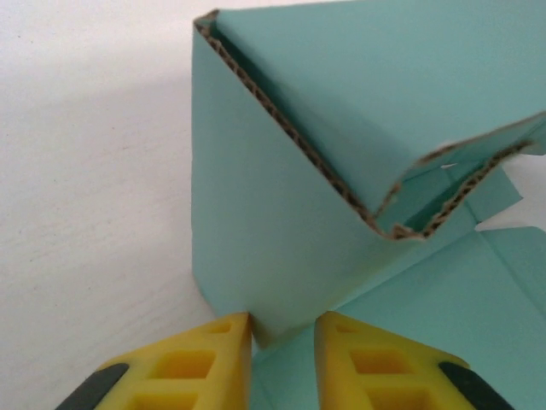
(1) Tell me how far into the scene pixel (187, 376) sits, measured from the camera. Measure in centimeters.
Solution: ~7 centimeters
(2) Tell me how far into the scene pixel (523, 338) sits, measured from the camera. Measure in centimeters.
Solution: ~16 centimeters
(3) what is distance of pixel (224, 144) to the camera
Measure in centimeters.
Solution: ~7 centimeters
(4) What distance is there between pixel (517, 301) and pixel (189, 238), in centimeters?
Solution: ~17 centimeters
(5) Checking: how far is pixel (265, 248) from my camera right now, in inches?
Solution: ~3 inches
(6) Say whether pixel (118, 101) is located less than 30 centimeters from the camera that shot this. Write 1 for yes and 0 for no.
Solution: 1
